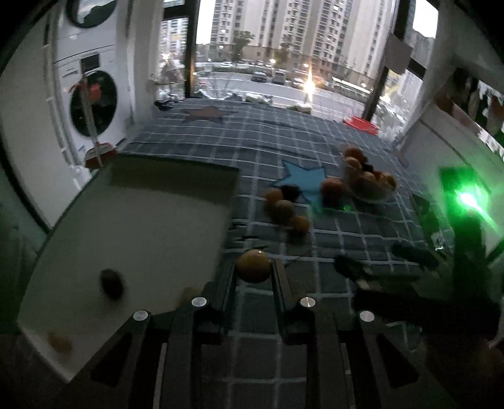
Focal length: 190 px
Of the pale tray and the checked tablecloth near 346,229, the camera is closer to the pale tray.
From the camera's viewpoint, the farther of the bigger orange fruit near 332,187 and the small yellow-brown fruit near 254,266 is the bigger orange fruit.
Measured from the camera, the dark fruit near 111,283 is 12.9 centimeters away.
